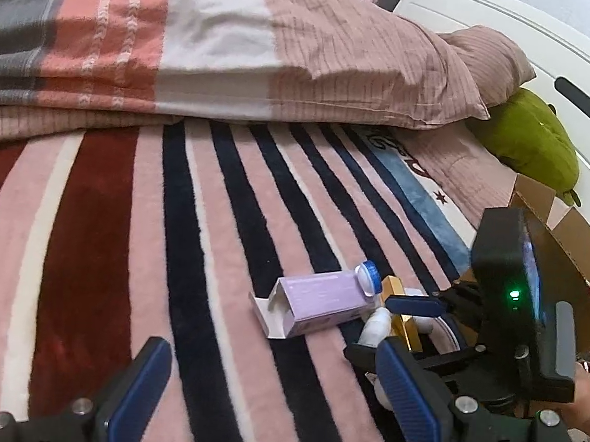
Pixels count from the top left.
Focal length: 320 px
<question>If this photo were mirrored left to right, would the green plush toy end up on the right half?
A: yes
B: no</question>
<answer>B</answer>
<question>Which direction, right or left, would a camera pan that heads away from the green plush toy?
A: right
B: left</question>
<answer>B</answer>
